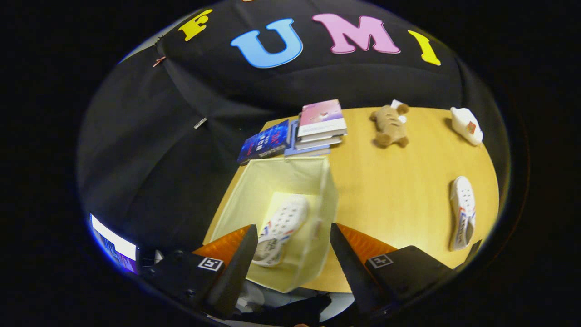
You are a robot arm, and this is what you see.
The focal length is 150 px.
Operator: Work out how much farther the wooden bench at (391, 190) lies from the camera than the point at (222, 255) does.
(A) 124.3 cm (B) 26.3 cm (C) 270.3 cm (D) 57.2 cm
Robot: B
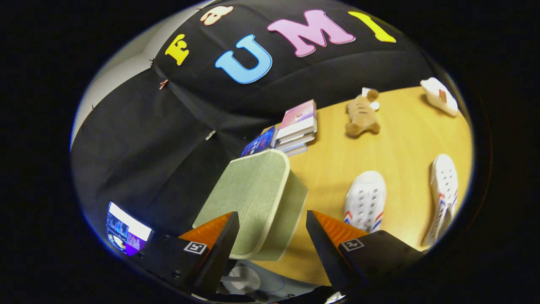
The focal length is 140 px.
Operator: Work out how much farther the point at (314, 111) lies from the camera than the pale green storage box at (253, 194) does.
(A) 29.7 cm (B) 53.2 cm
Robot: A
